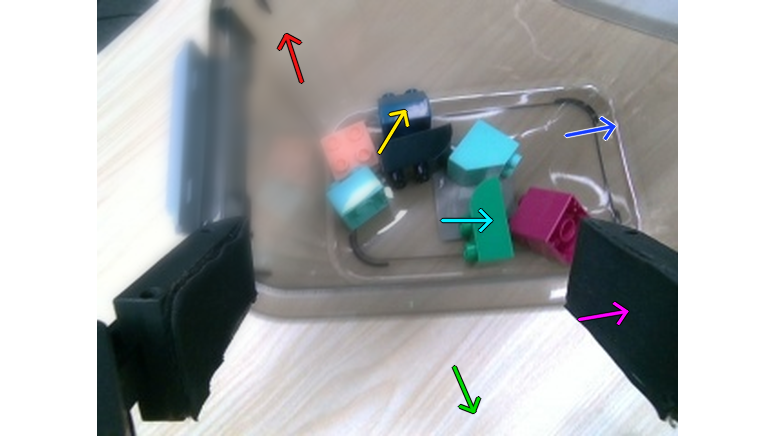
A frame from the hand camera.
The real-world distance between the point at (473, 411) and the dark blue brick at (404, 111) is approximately 18.7 centimetres.
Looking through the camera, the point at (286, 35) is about 20.5 centimetres away.
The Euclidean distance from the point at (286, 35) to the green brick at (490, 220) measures 15.0 centimetres.
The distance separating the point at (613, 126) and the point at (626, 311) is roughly 23.0 centimetres.
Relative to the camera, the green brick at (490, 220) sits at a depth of 22.9 centimetres.
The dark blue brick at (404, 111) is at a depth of 24.7 centimetres.
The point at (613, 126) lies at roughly 26.8 centimetres from the camera.
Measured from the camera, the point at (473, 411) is 23.6 centimetres away.
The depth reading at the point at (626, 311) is 8.0 centimetres.
